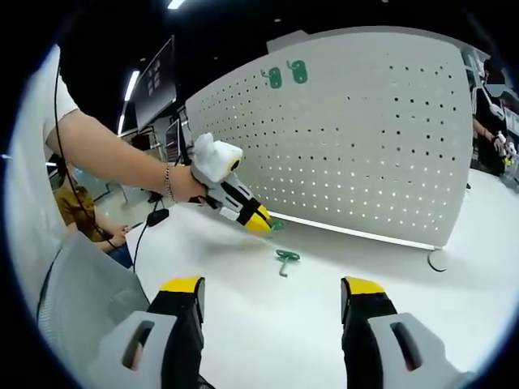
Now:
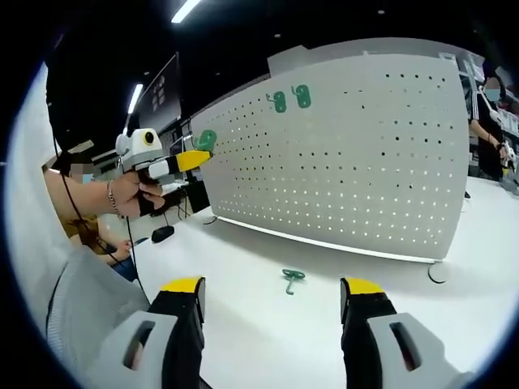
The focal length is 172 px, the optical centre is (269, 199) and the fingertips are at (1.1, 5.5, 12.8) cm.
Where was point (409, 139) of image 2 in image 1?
[410, 118]
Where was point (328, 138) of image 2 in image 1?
[324, 114]
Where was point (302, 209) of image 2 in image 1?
[298, 188]
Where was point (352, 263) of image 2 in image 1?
[348, 245]
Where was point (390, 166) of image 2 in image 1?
[390, 145]
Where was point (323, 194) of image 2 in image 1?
[319, 173]
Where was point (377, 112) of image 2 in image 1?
[376, 88]
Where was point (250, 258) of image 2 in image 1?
[245, 240]
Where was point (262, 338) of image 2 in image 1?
[257, 325]
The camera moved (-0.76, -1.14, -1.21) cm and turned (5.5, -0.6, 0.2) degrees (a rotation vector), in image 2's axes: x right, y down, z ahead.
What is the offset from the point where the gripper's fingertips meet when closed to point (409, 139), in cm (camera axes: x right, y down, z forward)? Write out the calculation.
In image 1: (410, 118)
Lens distortion: too large to triangulate
Depth by eye: about 18.7 cm
Right of the camera: about 21.6 cm
Down from the camera: about -9.2 cm
Offset = (right, down, depth) - fingertips = (21.6, -9.2, 18.7) - (1.1, 5.5, 12.8) = (20.5, -14.7, 5.9) cm
If I closed now, would that point be between the fingertips? no
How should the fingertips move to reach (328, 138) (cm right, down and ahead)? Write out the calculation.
In image 1: (324, 114)
Lens distortion: too large to triangulate
Depth by eye: about 27.4 cm
Right of the camera: about 10.2 cm
Down from the camera: about -10.7 cm
Offset = (right, down, depth) - fingertips = (10.2, -10.7, 27.4) - (1.1, 5.5, 12.8) = (9.1, -16.2, 14.6) cm
If I closed now, would that point be between the fingertips? no
